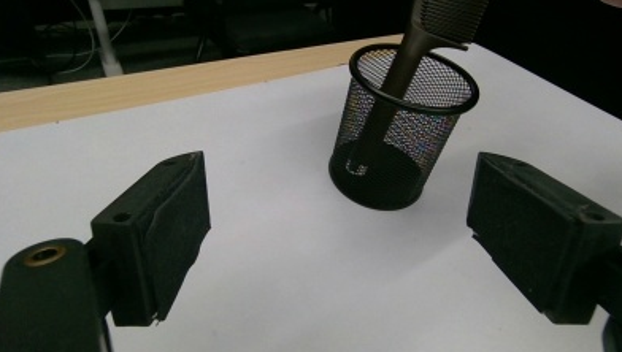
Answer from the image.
The distance between the lens and the spot at (602, 233) is 6.6 cm.
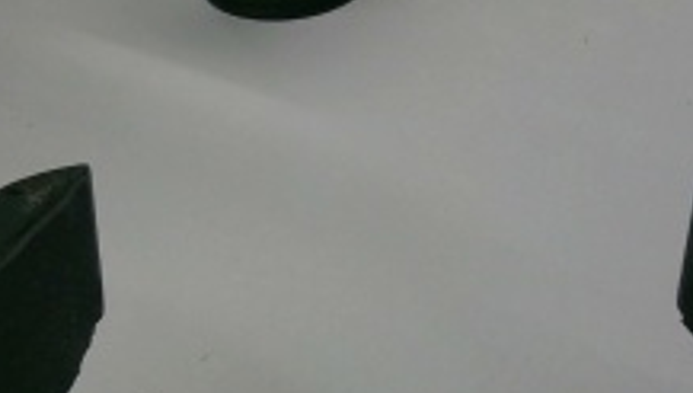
The distance between the lens and the spot at (81, 273) is 8.6 cm.
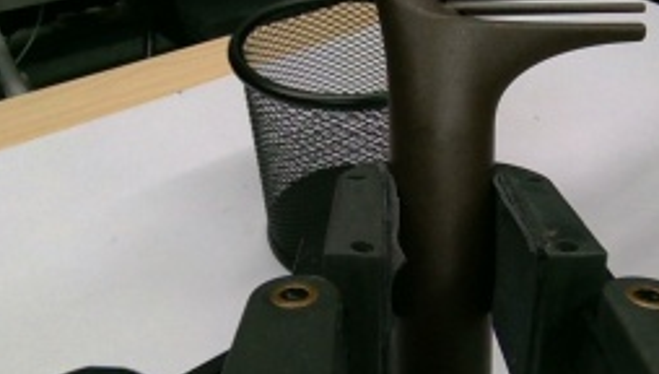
The distance between the lens and the spot at (141, 24) is 111.3 cm.
